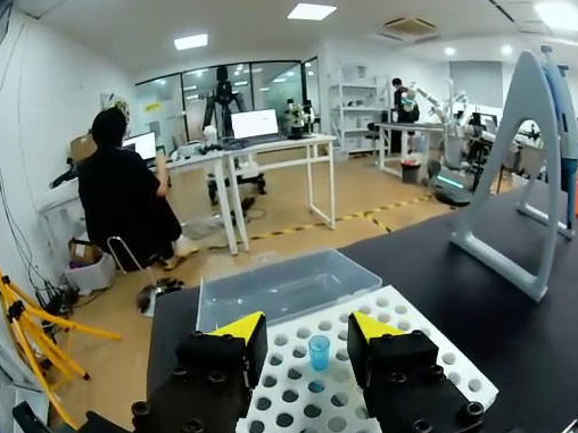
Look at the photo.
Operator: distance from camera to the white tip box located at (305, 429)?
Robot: 0.070 m
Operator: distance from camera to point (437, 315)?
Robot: 0.185 m
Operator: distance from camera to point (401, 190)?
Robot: 2.687 m
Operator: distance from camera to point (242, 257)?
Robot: 1.720 m
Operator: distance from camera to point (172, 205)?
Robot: 2.971 m
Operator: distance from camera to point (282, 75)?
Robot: 5.134 m
